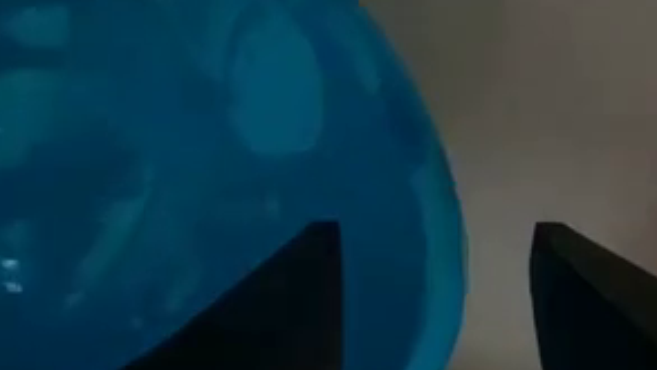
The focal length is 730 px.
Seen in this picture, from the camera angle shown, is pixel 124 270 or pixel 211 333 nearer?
pixel 211 333

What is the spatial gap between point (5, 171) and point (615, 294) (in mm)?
159

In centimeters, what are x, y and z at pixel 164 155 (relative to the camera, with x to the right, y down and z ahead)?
(-4.1, -0.8, 18.4)

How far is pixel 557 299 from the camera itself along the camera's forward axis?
92 millimetres

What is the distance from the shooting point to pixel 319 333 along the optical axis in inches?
3.27

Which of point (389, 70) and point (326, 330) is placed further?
point (389, 70)

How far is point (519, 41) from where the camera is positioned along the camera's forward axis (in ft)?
0.538

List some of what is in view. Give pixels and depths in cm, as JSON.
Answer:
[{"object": "blue bowl", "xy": [66, 124], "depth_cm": 18.4}]

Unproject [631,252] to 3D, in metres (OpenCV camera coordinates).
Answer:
(0.079, 0.017, 0.188)

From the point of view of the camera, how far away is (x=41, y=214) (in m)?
0.193

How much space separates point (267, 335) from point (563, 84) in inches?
4.70

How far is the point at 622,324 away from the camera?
7.5 cm

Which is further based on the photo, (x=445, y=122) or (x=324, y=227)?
(x=445, y=122)

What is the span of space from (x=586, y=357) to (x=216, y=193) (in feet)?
0.381

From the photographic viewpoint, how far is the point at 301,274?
0.281 feet

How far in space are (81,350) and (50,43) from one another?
0.080m

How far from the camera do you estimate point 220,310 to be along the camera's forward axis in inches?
3.01

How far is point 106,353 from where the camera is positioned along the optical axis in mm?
194
